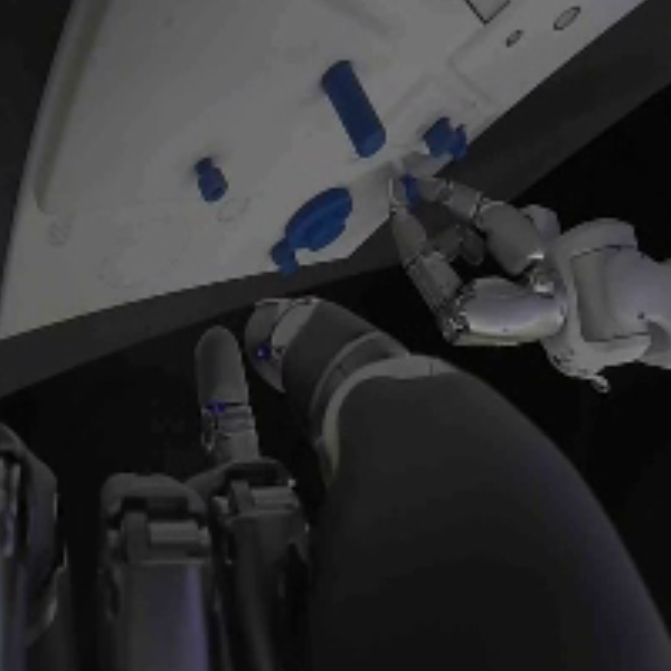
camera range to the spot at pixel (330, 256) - 0.502 m
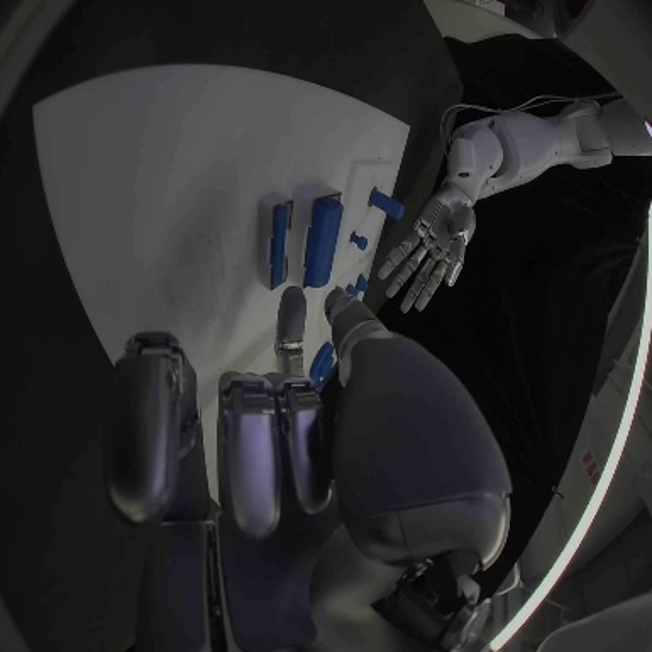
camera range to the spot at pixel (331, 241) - 0.183 m
